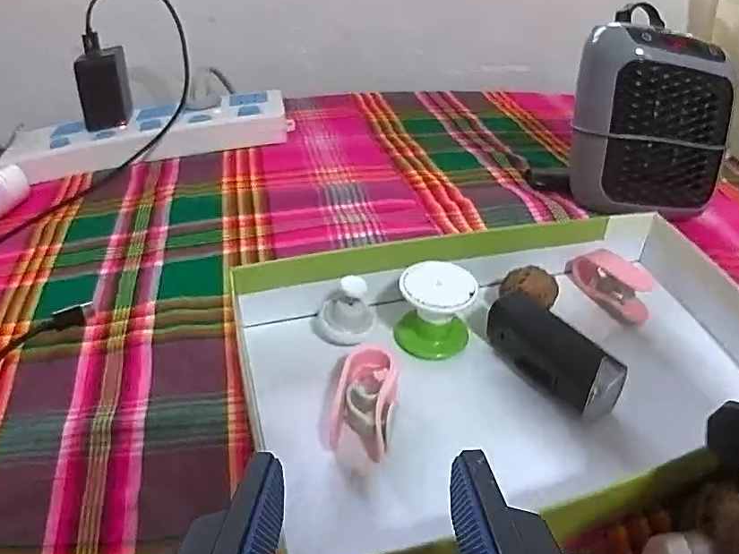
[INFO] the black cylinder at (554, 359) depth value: 21.4 cm.
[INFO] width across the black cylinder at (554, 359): 3.0 cm.
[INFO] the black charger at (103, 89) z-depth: 38.3 cm.
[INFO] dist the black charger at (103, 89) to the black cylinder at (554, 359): 39.4 cm.
